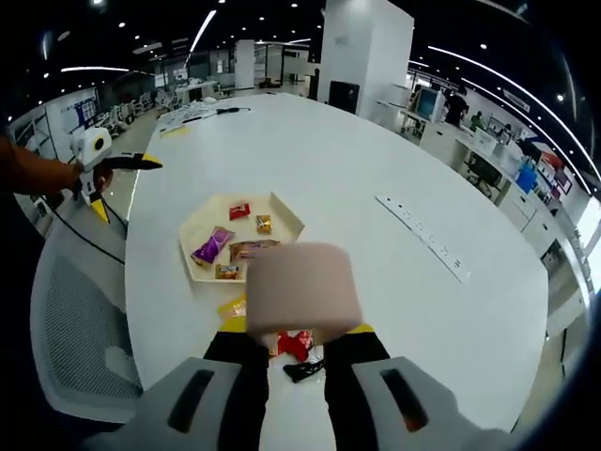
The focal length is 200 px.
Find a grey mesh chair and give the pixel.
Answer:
[80,319]

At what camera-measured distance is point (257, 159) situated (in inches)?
21.76

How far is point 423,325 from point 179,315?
0.376 m

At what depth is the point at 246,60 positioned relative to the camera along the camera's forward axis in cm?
441.9

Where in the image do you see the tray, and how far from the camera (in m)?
(282, 211), 0.368 m

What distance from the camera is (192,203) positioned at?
1.323ft

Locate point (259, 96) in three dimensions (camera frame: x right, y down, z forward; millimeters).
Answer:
(-340, -1152, 1439)

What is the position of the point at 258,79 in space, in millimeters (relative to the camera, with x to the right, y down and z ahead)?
(-1355, -5063, 5283)

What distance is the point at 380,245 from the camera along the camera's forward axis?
35.4cm

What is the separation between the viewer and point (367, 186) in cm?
49.1

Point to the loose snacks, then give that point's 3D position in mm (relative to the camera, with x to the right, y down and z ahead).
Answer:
[296, 343], at (-3, 144, 218)

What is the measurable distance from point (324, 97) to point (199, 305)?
349.6 cm

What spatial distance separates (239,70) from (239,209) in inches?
262.96

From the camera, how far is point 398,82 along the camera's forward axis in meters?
2.235

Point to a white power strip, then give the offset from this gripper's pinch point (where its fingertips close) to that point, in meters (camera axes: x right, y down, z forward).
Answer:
(423, 237), offset (0.264, -0.035, 0.249)

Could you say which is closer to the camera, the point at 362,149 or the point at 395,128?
the point at 362,149

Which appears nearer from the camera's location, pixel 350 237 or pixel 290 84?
pixel 350 237

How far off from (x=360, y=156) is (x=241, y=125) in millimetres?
547

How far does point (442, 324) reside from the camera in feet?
0.783

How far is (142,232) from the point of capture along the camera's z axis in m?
0.331
